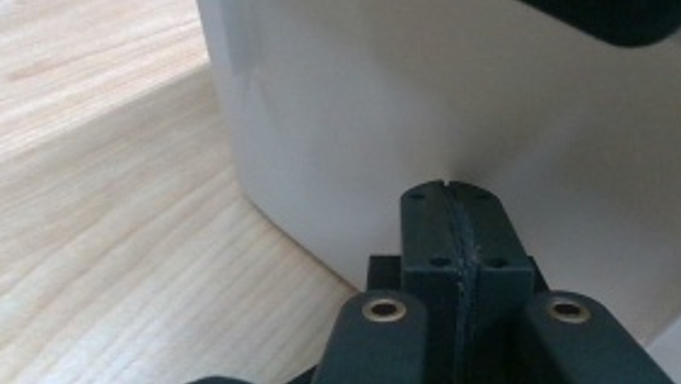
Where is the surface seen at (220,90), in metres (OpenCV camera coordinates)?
(-0.035, -0.030, 0.164)

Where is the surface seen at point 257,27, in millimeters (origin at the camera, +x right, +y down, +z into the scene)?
(-18, -37, 121)

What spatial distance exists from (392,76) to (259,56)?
0.152 feet

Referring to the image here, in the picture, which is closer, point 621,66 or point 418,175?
point 621,66

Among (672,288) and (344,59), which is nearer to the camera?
(672,288)

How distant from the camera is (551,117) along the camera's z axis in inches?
3.03

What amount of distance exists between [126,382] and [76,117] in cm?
12.1

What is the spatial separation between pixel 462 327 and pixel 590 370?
0.022 metres

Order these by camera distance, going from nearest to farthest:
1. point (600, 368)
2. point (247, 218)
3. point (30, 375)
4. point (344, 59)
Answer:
point (600, 368), point (344, 59), point (30, 375), point (247, 218)

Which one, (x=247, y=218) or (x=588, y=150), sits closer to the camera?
(x=588, y=150)

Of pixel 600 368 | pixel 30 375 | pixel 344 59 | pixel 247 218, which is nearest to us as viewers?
pixel 600 368

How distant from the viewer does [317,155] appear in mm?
140

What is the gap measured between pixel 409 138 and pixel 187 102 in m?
0.154

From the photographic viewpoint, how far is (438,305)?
0.077 metres

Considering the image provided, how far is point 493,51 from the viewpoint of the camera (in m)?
0.078

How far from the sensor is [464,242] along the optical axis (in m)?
0.082

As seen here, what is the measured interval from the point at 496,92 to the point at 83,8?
25.9 centimetres

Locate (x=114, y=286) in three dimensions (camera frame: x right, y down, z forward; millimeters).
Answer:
(-70, 30, 171)

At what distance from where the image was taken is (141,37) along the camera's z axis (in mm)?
263

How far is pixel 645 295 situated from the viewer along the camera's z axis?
82mm

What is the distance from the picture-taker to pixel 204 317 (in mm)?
164

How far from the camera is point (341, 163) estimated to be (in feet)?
0.434
